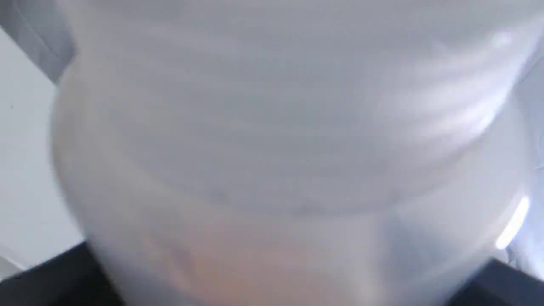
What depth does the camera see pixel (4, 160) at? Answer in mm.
293 millimeters

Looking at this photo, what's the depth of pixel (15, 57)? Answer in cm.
33.7 centimeters

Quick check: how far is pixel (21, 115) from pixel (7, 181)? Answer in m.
0.061 meters

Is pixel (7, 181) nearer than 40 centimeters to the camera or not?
yes

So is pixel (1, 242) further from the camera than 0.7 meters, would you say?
no

